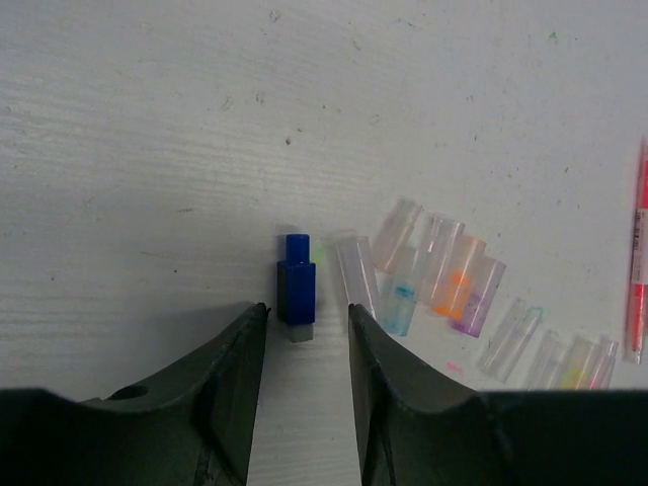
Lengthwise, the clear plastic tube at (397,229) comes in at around 33 millimetres.
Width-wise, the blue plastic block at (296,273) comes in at 14 millimetres.
